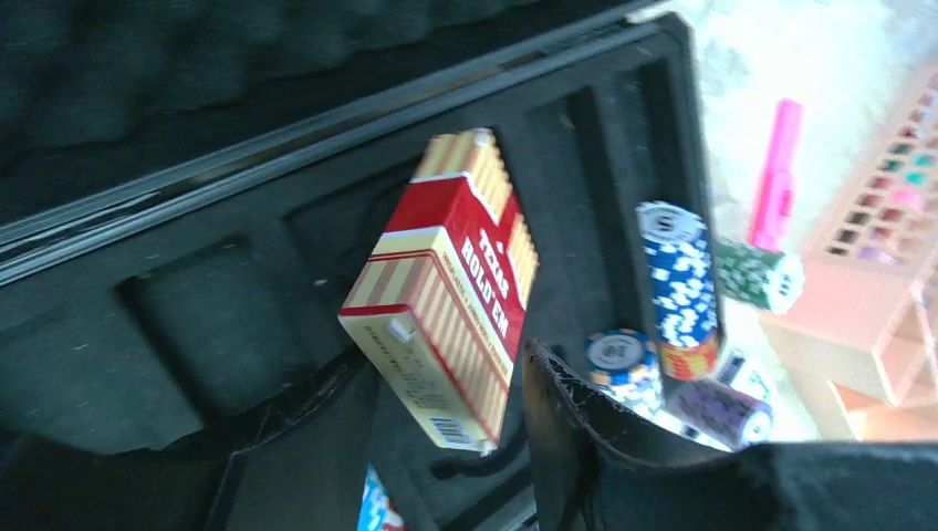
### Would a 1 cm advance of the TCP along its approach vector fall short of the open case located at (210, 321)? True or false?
true

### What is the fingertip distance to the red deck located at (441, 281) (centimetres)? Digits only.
3.2

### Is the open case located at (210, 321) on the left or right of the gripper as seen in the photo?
left

